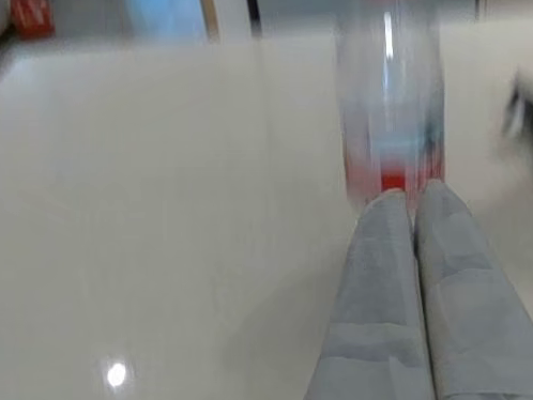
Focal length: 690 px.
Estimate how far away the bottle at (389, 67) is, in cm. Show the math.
Physical span ~ 5.7 cm
Edge pixels: (337, 67), (440, 67)
Span in pixels = 440 - 337 = 103 px
Depth = focal length * physical span / span in pixels = 690 * 5.7 / 103 = 38.2 cm
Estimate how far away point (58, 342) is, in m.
0.434
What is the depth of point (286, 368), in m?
0.406
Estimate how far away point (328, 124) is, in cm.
63.0
